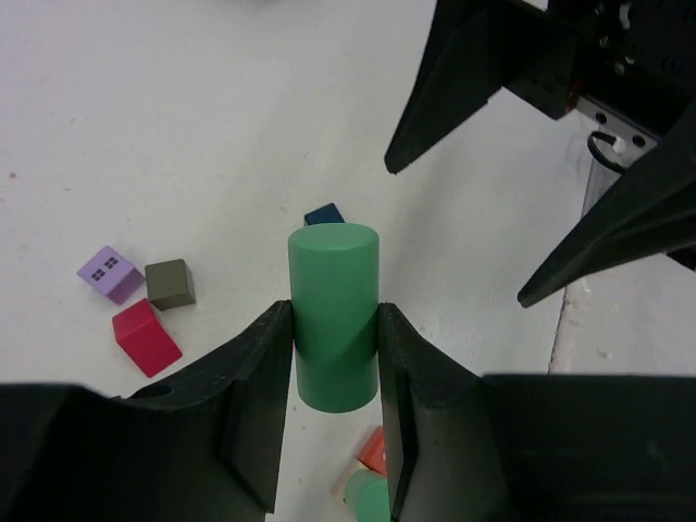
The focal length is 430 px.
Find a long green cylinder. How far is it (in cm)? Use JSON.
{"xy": [334, 256], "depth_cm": 12.7}
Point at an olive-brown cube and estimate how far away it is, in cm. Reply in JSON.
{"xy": [170, 280], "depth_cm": 31.7}
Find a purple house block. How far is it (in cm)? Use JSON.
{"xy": [110, 272], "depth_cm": 31.1}
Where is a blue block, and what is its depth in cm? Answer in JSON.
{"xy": [327, 214], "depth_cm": 36.9}
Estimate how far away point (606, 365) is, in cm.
36.1
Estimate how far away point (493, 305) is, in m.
0.37
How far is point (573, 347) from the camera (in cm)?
36.4
